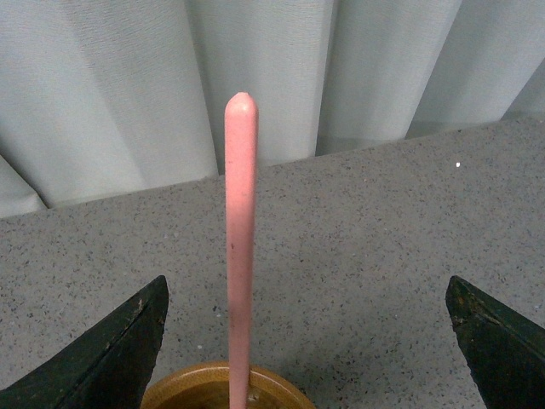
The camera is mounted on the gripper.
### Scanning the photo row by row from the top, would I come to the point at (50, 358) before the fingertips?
No.

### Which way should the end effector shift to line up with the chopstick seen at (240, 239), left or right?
Left.

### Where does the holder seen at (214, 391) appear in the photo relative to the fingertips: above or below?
The holder seen at (214, 391) appears below the fingertips in the photo.

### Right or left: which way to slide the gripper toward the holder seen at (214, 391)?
Going by the photo, left.

